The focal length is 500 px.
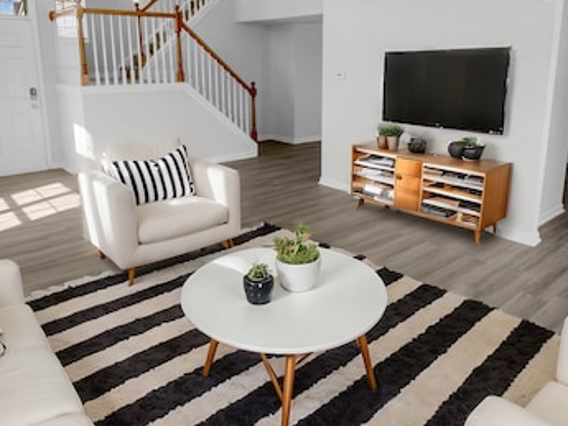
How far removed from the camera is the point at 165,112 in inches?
247

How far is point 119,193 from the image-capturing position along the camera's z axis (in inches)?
126

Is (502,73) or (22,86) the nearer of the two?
(502,73)

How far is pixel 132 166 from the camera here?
12.0 ft

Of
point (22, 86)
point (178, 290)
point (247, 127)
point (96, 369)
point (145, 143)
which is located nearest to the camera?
point (96, 369)

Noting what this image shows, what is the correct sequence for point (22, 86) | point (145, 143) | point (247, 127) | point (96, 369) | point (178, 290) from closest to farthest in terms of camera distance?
point (96, 369)
point (178, 290)
point (145, 143)
point (22, 86)
point (247, 127)

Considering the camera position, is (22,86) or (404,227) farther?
(22,86)

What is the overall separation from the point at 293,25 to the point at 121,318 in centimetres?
642

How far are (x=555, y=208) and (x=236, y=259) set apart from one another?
11.6 feet

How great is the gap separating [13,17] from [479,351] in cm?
635

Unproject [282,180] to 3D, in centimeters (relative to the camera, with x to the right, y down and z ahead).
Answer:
(-2, -41, 612)

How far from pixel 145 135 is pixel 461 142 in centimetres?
377

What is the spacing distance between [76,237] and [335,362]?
2.68 metres

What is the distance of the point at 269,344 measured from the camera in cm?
196

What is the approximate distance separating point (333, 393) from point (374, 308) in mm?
461

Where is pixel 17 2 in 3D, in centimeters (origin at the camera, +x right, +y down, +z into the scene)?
(-329, -261, 617)

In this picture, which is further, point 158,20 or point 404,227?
point 158,20

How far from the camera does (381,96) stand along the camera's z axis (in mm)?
4980

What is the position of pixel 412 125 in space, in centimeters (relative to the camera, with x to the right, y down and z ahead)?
(124, -85, 478)

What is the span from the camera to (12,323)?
217cm

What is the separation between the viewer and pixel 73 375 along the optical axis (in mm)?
2464

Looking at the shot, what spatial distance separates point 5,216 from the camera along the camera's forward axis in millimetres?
4874

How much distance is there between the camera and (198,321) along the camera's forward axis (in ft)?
7.01
